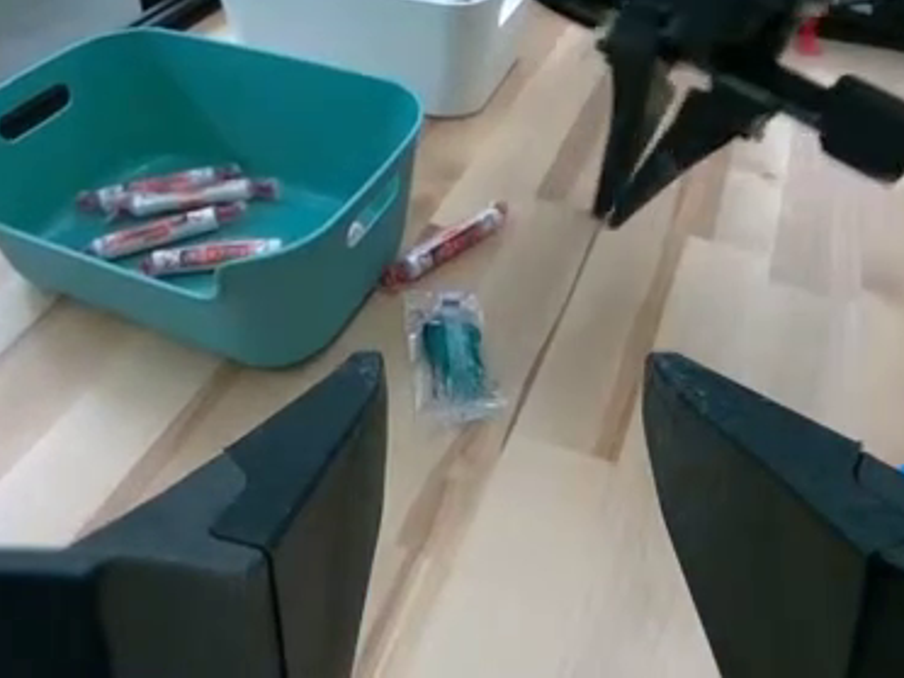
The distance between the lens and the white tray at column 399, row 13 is 462 millimeters.
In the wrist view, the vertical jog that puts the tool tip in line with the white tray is 27 millimeters up.
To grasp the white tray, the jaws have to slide left.
